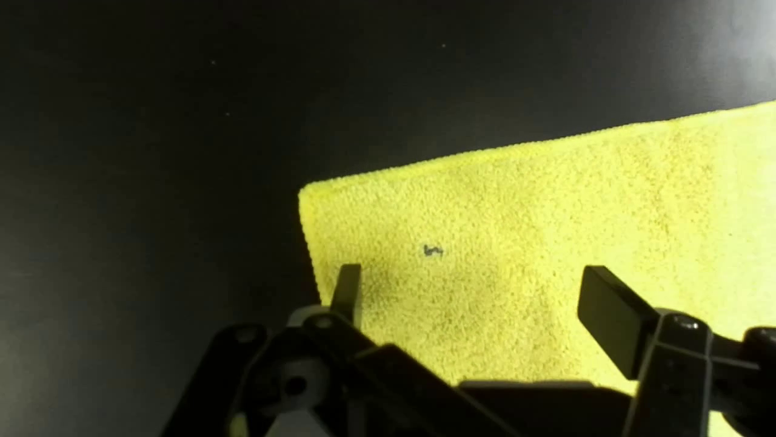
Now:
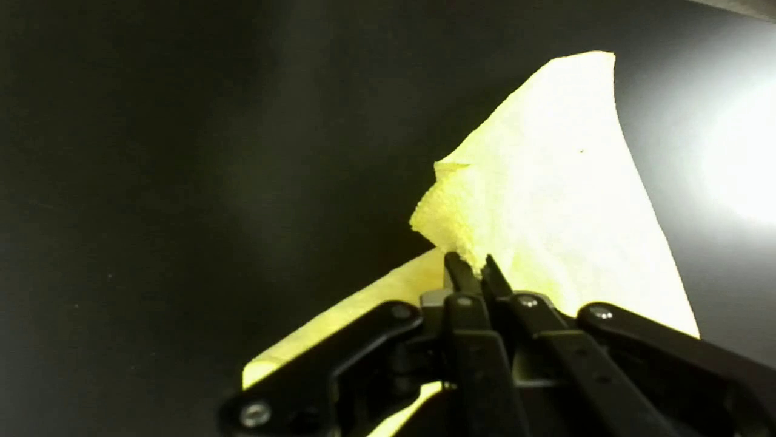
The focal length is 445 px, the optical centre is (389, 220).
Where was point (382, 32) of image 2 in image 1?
[523, 112]
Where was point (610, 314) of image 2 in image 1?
on the gripper
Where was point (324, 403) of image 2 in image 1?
on the gripper
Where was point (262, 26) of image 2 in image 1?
[341, 155]
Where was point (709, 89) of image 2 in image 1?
out of view
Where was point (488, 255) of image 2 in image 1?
moved
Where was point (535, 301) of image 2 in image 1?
on the gripper
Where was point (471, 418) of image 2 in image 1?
on the gripper
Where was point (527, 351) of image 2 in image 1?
on the gripper
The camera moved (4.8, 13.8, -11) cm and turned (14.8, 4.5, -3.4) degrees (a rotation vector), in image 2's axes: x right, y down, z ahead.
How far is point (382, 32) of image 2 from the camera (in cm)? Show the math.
Match in image 1: (523, 112)
Lens distortion: small
Corrected for the turn = (523, 112) rotated by (-14.8, -4.5, 3.4) degrees = (485, 237)
Shift in y = 237 - 32 = 205 px
Pixels from centre = 237 - 220 = 17 px
Depth = (focal length · move down - pixels from centre · move ahead) / shift = (445 · 13.8 - 17 · (-11)) / 205 = (6141 - (-187)) / 205 = 6328 / 205 = 30.9 cm
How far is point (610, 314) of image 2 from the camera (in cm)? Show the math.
Match in image 1: it moves with the camera, so can't triangulate
Estimated depth ≈ 12.0 cm
